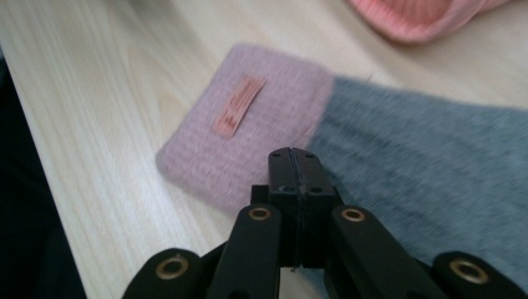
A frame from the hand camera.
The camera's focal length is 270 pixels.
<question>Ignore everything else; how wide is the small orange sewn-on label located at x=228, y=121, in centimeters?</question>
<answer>1.1 cm</answer>
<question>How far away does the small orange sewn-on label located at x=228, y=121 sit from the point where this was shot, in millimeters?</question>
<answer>137 mm</answer>
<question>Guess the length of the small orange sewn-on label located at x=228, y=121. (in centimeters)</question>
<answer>3.6 cm</answer>
